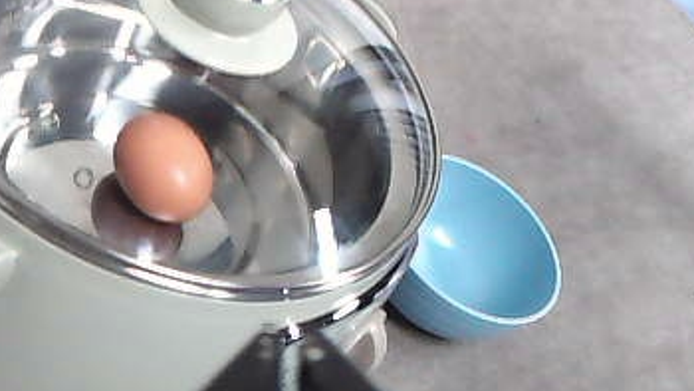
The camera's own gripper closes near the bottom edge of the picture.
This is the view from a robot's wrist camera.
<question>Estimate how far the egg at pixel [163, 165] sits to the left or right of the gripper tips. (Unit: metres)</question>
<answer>From here, 0.059 metres to the left.</answer>
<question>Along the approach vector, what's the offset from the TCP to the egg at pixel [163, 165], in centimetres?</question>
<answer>The egg at pixel [163, 165]: 28.3 centimetres.</answer>
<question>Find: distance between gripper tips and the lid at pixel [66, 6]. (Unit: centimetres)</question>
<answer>The gap is 35.3 centimetres.</answer>
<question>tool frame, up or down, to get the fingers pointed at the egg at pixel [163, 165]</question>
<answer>The gripper should go down.</answer>
